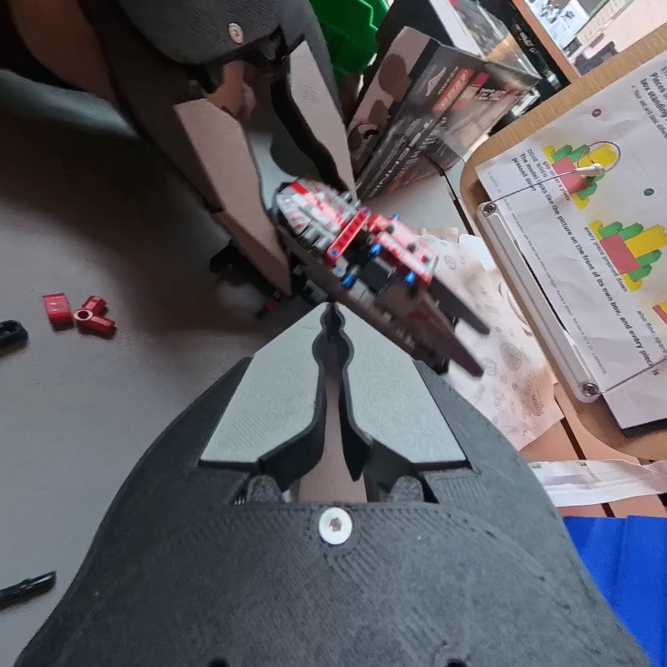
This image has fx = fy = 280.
Relative to point (629,463), point (557,424) is further back by 0.051 m.
Of point (641,625) and point (135,2), the one with the larger depth is point (641,625).
Comparing point (537,251) with point (25,195), the nearer to the camera is point (25,195).
The segment joining point (641,625) and point (135,2) has a length of 0.395 m.
